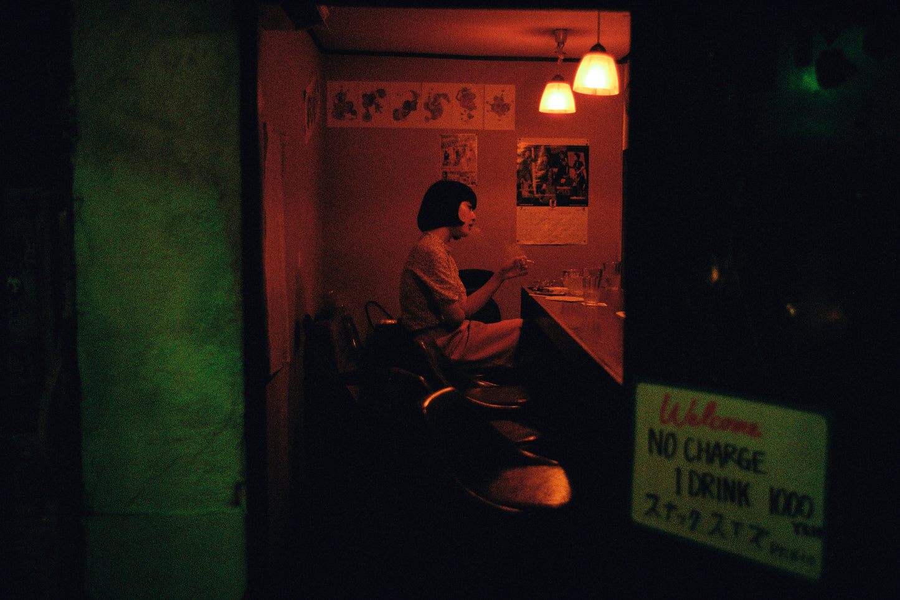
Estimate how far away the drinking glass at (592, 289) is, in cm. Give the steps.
Edge pixels: (594, 268), (595, 305)
Actual span ≈ 20.5 cm
Apparent span = √((595 − 594)² + (305 − 268)²) = 37 px
Focal length ≈ 590 px
Distance from the camera = focal length × actual span / apparent span = 590 × 20.5 / 37 = 326.9 cm
